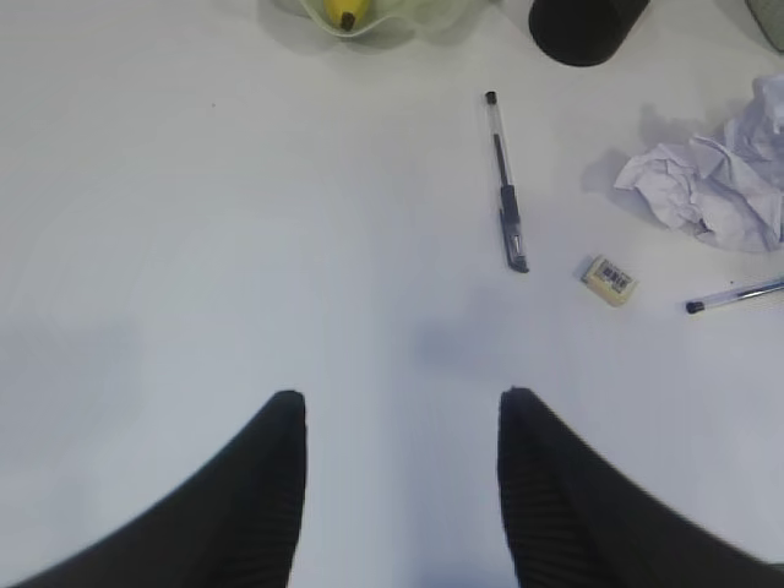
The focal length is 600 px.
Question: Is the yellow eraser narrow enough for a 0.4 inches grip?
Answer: No.

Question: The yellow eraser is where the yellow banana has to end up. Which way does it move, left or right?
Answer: right

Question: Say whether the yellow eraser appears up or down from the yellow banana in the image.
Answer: down

